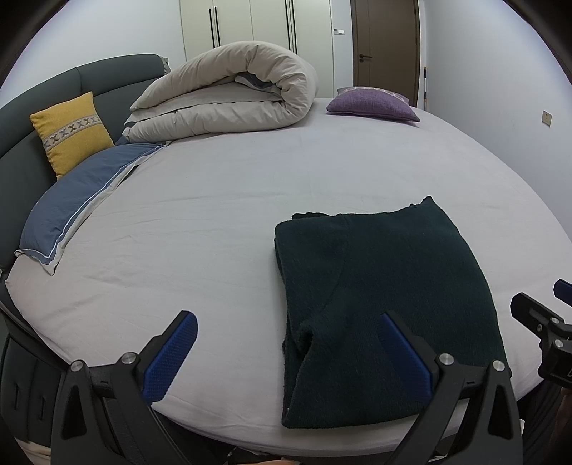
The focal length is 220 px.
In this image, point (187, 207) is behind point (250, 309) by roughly 155 mm.
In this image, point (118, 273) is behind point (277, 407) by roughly 119 mm.
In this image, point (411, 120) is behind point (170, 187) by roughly 275 mm.
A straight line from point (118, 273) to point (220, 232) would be 187 mm long.
